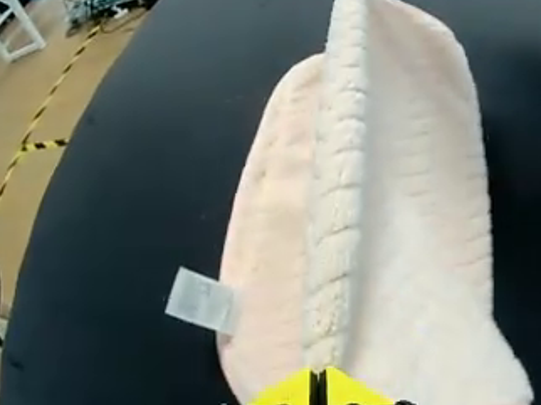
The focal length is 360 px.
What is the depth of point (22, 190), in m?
1.22
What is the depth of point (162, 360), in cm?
22.9
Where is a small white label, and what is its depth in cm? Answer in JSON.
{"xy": [202, 299], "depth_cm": 23.6}
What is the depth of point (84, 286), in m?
0.26
